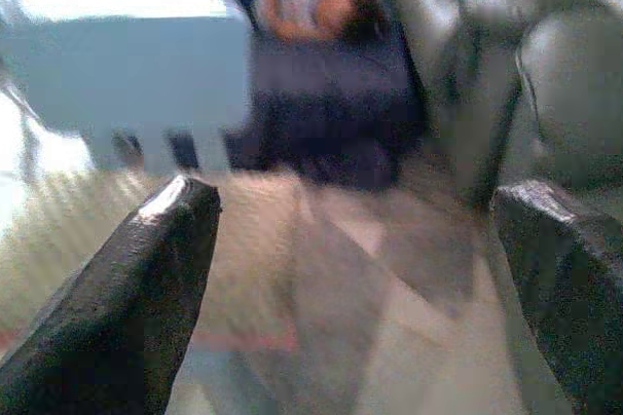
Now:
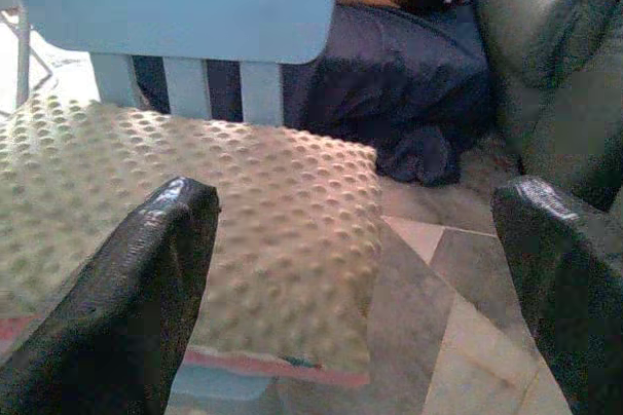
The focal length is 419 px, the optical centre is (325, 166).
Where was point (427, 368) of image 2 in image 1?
[369, 337]
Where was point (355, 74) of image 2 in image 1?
[301, 105]
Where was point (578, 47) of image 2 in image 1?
[463, 76]
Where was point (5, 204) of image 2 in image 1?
[43, 253]
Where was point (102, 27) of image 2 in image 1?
[91, 118]
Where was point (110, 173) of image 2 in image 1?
[109, 223]
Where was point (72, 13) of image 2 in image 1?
[69, 111]
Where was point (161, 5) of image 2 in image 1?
[131, 100]
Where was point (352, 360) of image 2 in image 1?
[269, 326]
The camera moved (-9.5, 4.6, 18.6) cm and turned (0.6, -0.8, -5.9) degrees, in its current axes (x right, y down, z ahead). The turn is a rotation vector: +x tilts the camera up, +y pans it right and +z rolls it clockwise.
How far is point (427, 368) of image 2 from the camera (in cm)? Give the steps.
In image 1: (369, 337)
Lens distortion: small
With the camera's turn undone = (369, 337) rotated by (-0.6, 0.8, 5.9) degrees = (357, 346)
Disparity in x = 357 - 427 = -70 px
Pixels from centre = 357 - 325 = 32 px
Depth = (focal length * move right - pixels from centre * move ahead) / disparity = (419 * (-9.5) - 32 * 18.6) / (-70) = (-3980.5 - 595.2) / (-70) = -4575.7 / (-70) = 65.4 cm
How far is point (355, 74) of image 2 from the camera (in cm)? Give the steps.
In image 1: (301, 105)
Lens distortion: small
With the camera's turn undone = (301, 105) rotated by (-0.6, 0.8, 5.9) degrees = (313, 108)
Disparity in x = 313 - 355 = -42 px
Pixels from centre = 313 - 325 = -12 px
Depth = (focal length * move right - pixels from centre * move ahead) / disparity = (419 * (-9.5) - (-12) * 18.6) / (-42) = (-3980.5 - (-223.2)) / (-42) = -3757.3 / (-42) = 89.5 cm
